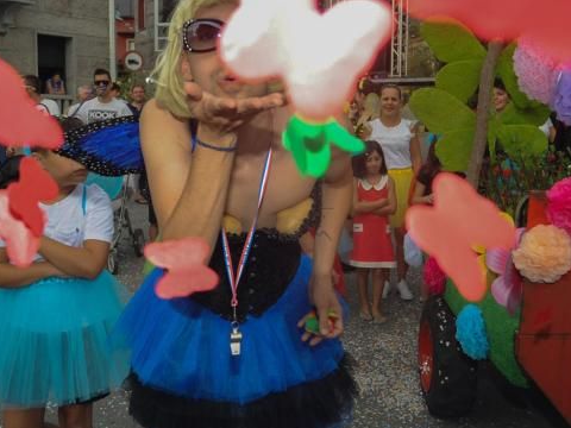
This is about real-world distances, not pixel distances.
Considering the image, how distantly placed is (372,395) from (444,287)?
785mm

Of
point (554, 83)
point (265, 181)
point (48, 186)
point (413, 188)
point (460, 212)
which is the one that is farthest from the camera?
point (413, 188)

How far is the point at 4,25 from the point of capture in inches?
528

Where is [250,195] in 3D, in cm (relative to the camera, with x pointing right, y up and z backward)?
(-9, 5, -173)

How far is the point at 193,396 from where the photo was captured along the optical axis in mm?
1683

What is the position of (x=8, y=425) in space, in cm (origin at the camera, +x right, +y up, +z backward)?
(-94, -72, -232)

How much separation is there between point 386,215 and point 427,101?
2087 mm

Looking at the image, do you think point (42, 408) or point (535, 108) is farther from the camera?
point (535, 108)

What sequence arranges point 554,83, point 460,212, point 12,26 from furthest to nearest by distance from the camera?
point 12,26
point 460,212
point 554,83

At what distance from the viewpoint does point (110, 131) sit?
6.05 feet

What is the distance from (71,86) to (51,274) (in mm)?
13662

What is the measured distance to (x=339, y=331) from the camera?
5.74 ft

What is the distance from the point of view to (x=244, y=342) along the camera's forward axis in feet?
5.63

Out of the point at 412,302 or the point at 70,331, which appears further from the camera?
the point at 412,302

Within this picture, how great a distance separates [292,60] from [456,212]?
2231 mm

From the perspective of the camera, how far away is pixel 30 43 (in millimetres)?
13967

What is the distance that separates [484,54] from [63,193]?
1.96 metres

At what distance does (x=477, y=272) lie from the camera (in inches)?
121

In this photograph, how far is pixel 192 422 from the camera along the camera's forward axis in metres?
1.66

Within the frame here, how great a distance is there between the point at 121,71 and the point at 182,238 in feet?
73.9

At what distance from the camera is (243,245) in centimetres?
172

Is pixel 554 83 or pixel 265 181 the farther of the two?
pixel 554 83

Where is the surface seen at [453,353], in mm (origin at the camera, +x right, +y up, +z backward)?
(841, -691, -3224)
